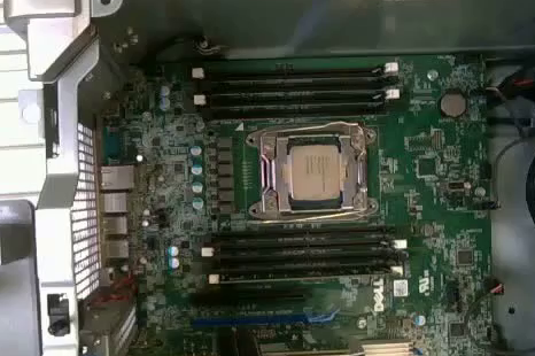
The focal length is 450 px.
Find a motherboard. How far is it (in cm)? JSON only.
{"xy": [302, 201], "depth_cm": 35.4}
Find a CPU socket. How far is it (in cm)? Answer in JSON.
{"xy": [312, 165], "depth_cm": 35.1}
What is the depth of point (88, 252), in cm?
29.2
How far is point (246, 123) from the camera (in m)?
0.358
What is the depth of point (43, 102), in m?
0.223
